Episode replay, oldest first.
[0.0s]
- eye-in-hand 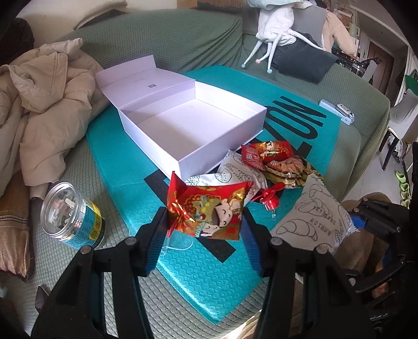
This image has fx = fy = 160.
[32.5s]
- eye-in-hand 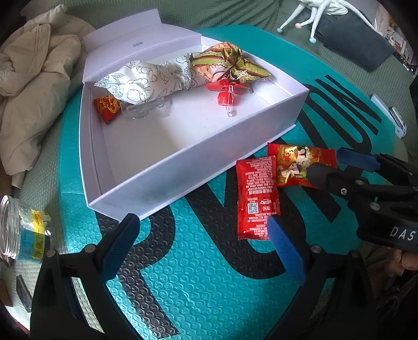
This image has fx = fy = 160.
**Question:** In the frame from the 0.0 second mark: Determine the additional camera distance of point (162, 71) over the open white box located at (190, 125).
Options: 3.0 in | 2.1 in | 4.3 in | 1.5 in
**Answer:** 4.3 in

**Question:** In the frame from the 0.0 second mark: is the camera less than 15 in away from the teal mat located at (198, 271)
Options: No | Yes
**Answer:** Yes

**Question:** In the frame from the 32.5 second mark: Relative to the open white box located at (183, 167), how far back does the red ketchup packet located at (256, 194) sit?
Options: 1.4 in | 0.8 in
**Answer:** 0.8 in

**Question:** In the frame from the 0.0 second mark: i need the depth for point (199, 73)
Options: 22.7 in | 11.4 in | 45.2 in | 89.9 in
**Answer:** 22.7 in

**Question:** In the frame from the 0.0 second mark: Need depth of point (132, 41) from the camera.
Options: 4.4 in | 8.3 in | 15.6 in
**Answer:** 15.6 in

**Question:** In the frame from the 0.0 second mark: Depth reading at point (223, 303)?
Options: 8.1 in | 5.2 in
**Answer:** 5.2 in

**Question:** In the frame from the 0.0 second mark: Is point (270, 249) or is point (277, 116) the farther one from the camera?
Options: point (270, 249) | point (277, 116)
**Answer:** point (277, 116)

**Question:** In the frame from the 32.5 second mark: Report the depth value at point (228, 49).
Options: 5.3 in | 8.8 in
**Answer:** 5.3 in

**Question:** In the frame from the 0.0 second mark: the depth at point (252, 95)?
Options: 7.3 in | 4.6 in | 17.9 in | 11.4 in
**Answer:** 17.9 in

